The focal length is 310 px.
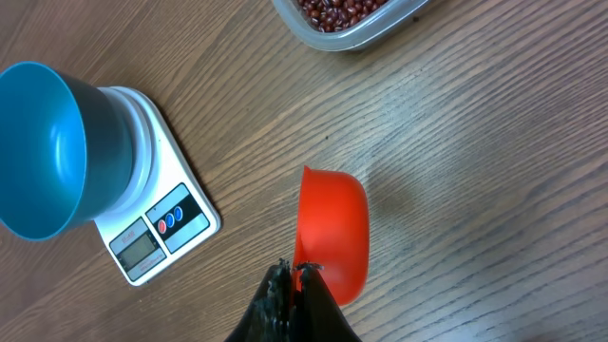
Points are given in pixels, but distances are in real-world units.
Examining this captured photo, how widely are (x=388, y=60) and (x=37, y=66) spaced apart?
31.5 cm

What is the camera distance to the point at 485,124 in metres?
0.239

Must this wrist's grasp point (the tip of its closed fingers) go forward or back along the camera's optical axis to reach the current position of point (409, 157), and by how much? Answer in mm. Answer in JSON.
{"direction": "forward", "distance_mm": 166}

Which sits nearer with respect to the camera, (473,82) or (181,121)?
(473,82)

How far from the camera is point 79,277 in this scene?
0.426m

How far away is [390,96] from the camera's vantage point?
0.869ft

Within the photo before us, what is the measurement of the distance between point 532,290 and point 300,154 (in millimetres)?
215

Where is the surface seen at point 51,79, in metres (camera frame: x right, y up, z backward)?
(-0.249, 0.090, -0.305)

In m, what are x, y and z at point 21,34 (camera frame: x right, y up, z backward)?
(-0.421, 0.202, -0.461)

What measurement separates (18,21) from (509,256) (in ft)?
2.267

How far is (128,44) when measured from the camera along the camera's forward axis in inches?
14.90

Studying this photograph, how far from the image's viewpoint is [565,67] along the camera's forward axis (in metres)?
0.220

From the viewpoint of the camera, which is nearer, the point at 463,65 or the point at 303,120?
the point at 463,65

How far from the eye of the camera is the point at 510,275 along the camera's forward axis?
0.773 feet

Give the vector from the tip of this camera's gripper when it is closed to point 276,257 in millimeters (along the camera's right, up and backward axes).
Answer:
(-24, -54, -215)

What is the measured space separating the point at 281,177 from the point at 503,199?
0.189 metres

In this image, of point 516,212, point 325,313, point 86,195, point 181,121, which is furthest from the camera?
point 181,121

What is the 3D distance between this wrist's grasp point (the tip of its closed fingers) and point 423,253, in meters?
0.197

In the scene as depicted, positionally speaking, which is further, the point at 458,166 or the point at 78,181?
the point at 78,181

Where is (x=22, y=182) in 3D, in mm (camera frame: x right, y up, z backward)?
(-308, -15, -337)

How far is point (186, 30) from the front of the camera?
13.57 inches

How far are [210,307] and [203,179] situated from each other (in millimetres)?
143

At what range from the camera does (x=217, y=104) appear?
1.089 feet

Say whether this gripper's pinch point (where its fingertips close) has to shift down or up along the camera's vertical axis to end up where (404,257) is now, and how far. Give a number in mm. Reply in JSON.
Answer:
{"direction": "down", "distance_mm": 41}

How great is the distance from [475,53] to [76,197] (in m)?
0.433

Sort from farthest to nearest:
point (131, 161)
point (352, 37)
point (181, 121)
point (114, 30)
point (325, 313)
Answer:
point (114, 30)
point (181, 121)
point (131, 161)
point (352, 37)
point (325, 313)

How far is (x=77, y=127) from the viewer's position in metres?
0.352
